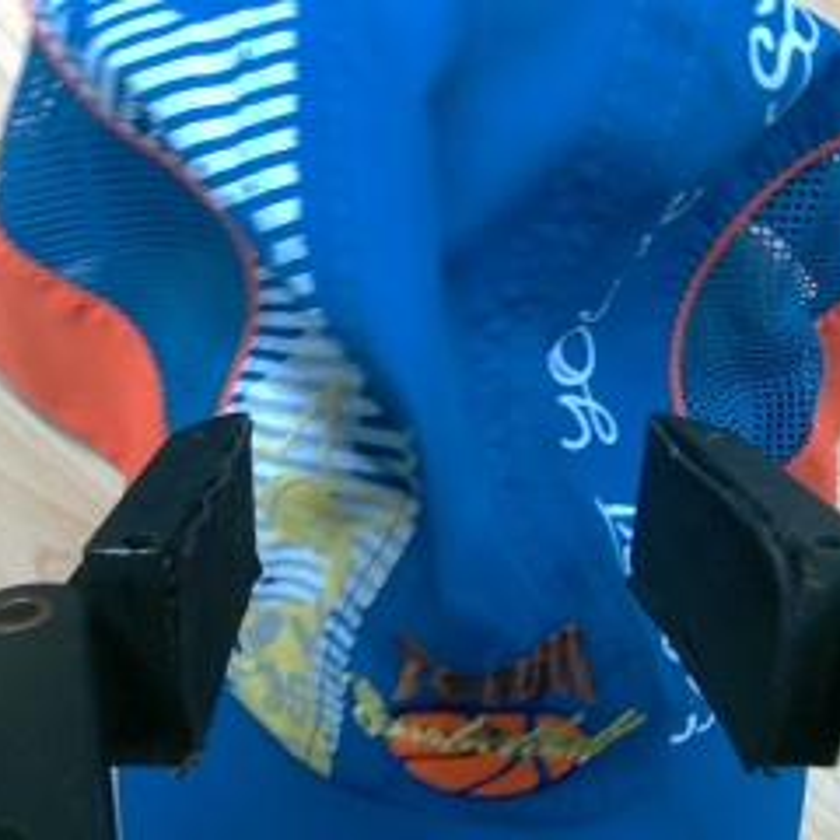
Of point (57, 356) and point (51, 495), point (51, 495) is lower.
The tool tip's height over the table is 7.3 centimetres.
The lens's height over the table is 18.4 centimetres.
